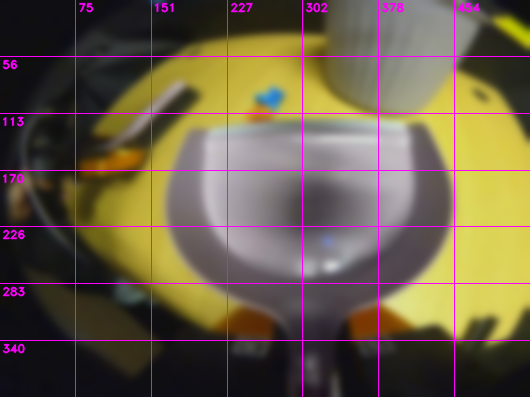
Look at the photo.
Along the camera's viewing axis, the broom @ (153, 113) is 25.2 centimeters out.
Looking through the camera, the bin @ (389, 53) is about 12.2 centimeters away.
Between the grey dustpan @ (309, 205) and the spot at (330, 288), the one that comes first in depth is the spot at (330, 288).
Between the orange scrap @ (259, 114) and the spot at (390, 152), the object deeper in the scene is the orange scrap @ (259, 114).
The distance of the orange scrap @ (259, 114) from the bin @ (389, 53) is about 17.8 centimeters.
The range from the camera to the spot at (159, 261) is 22.1 centimeters.
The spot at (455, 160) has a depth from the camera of 17.8 centimeters.
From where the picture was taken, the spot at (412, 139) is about 13.7 centimeters away.
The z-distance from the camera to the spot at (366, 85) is 19.1 centimeters.
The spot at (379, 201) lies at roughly 14.2 centimeters from the camera.
